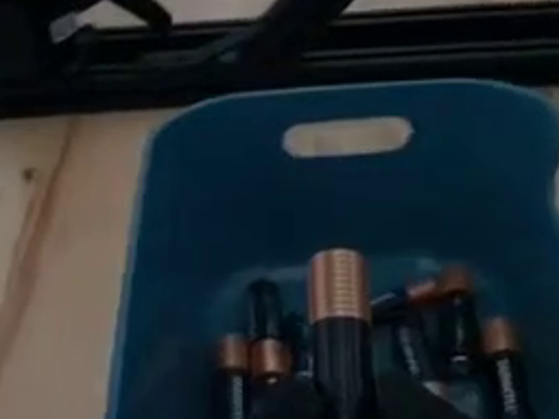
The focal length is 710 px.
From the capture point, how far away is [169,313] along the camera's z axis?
9.04 inches

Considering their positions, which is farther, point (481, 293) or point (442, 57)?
point (442, 57)

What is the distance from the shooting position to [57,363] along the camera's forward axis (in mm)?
270

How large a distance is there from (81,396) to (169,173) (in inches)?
3.50

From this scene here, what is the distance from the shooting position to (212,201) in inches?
11.00

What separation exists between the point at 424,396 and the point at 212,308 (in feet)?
0.637

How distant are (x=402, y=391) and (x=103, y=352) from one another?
200 mm

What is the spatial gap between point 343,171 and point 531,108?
7.3 centimetres

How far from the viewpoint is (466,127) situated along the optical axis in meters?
0.270

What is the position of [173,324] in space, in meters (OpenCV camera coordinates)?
(-0.036, 0.039, 0.235)

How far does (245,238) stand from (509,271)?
0.105m

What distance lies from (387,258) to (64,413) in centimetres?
14.5

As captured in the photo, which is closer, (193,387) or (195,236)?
(193,387)

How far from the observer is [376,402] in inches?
3.63

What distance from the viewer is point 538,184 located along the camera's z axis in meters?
0.256

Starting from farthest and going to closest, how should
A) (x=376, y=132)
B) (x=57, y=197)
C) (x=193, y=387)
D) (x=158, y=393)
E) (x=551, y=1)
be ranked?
1. (x=551, y=1)
2. (x=376, y=132)
3. (x=57, y=197)
4. (x=193, y=387)
5. (x=158, y=393)

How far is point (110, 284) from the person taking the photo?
0.998 feet

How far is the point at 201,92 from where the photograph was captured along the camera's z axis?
0.419 m

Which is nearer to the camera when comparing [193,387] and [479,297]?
[193,387]

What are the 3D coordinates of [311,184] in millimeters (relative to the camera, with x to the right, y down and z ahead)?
(12, -9, 286)

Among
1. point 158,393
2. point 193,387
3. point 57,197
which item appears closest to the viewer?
point 158,393

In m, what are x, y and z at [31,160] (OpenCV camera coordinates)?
(-0.135, -0.026, 0.385)

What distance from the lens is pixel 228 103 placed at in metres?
0.263
